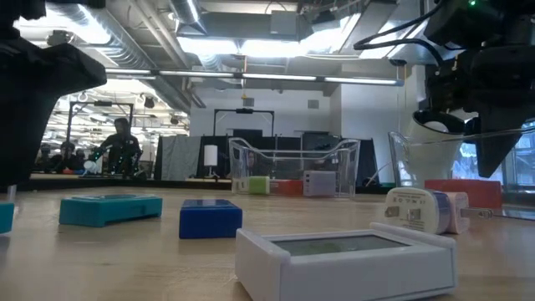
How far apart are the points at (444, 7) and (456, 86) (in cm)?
10.3
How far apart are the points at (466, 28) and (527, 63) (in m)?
0.106
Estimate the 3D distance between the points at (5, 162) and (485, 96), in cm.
41.9
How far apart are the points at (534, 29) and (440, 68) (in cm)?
11.5
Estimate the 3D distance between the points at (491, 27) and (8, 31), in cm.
46.4
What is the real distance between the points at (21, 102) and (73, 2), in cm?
6.7
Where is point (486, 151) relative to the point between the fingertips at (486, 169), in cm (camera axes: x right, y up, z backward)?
-1.6, 2.1, 2.0
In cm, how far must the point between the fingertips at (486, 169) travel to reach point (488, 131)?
4.8
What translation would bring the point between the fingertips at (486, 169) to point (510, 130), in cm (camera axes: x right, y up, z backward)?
0.2, 4.3, 2.9
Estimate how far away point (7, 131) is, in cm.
16.0
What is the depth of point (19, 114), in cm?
16.2
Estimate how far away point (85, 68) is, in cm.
19.3
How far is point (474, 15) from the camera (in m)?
0.330
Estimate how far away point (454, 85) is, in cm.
35.2
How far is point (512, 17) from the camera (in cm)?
34.5
